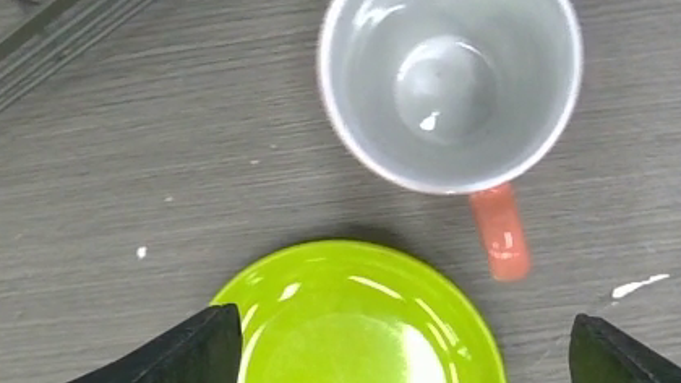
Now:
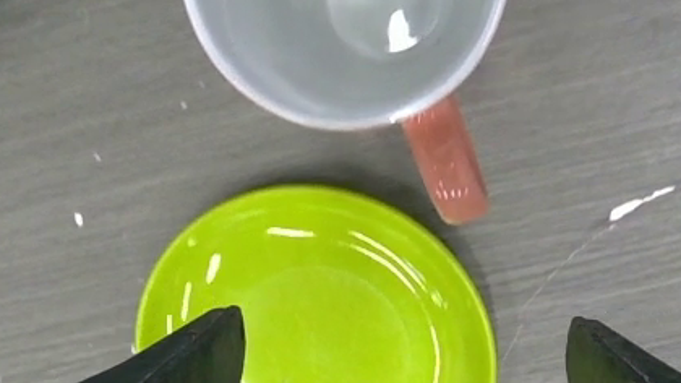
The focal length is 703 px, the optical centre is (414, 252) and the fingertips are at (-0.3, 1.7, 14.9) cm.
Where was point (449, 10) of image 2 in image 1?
[500, 109]
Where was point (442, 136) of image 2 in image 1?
[502, 207]
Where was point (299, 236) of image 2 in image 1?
[343, 285]
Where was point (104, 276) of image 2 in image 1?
[157, 306]
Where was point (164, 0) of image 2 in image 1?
[252, 72]
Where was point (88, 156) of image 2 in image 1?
[161, 196]
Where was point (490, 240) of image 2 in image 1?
[509, 306]
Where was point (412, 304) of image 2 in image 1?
[439, 355]
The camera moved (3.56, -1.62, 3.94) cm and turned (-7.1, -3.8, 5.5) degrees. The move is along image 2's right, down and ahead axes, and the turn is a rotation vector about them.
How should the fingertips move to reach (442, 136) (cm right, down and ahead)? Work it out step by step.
Same point in image 1: (502, 207)
Lens distortion: small
Without the rotation = (502, 207) rotated by (7.1, 3.8, -5.5) degrees = (543, 107)
Shift in x = 543 - 442 = 101 px
Pixels from centre = 543 - 414 = 129 px
Depth = (focal length * move right - pixels from centre * move ahead) / shift = (703 * 3.56 - 129 * 3.94) / 101 = (2502.68 - 508.26) / 101 = 1994.42 / 101 = 19.7 cm
Right of the camera = (x - centre x) * depth / focal length = (442 - 414) * 19.7 / 703 = 0.8 cm
Down from the camera = (y - centre y) * depth / focal length = (136 - 252) * 19.7 / 703 = -3.3 cm
From the fingertips = (right, down, depth) - fingertips = (0.8, -3.3, 19.7) - (-0.3, 1.7, 14.9) = (1.1, -5.0, 4.8) cm
Between the fingers? no
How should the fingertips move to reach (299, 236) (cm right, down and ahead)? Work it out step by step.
Same point in image 1: (343, 285)
Lens distortion: small
Without the rotation = (343, 285) rotated by (7.1, 3.8, -5.5) degrees = (389, 202)
Shift in x = 389 - 299 = 90 px
Pixels from centre = 389 - 414 = -25 px
Depth = (focal length * move right - pixels from centre * move ahead) / shift = (703 * 3.56 - (-25) * 3.94) / 90 = (2502.68 - (-98.5)) / 90 = 2601.18 / 90 = 28.9 cm
Right of the camera = (x - centre x) * depth / focal length = (299 - 414) * 28.9 / 703 = -4.7 cm
Down from the camera = (y - centre y) * depth / focal length = (236 - 252) * 28.9 / 703 = -0.7 cm
From the fingertips = (right, down, depth) - fingertips = (-4.7, -0.7, 28.9) - (-0.3, 1.7, 14.9) = (-4.4, -2.4, 14.0) cm
Between the fingers? no
